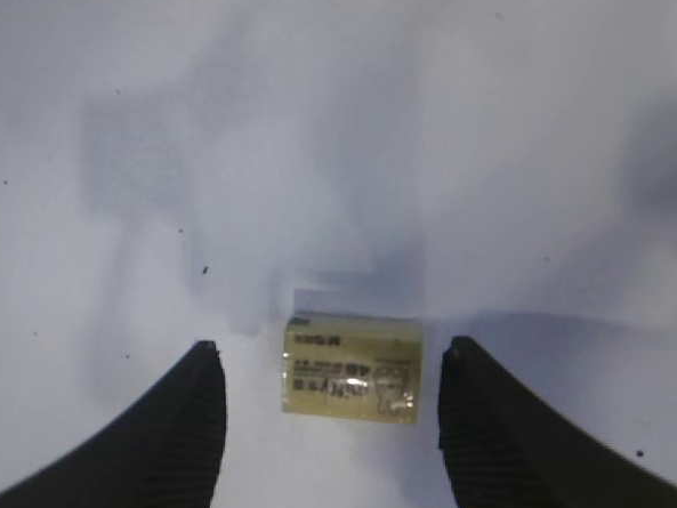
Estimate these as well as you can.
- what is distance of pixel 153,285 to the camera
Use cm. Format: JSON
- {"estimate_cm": 14.4}
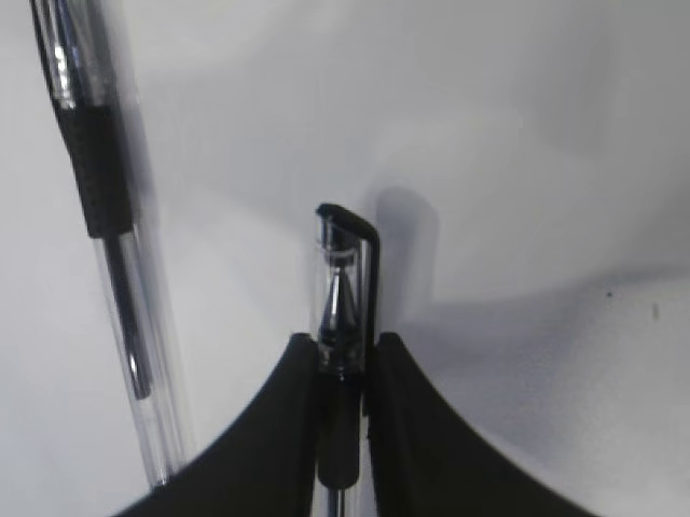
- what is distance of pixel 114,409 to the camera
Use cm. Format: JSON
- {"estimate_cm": 15.5}
